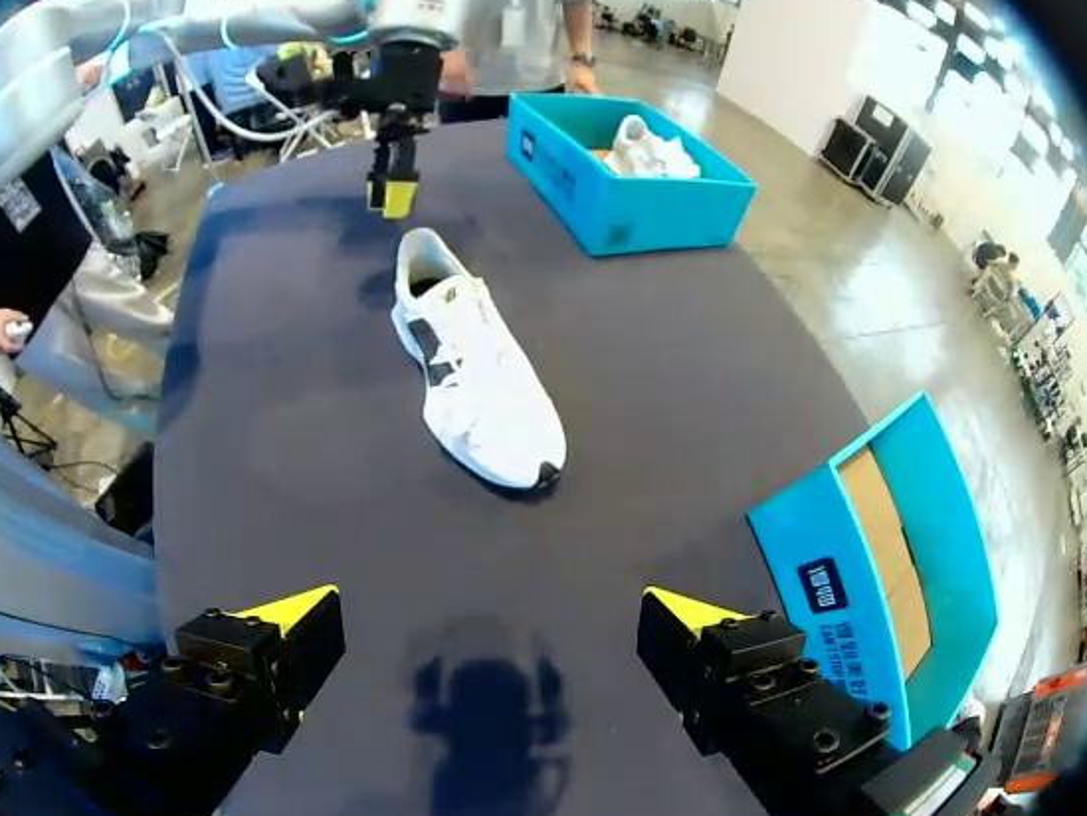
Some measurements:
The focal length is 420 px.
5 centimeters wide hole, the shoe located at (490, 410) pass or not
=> No
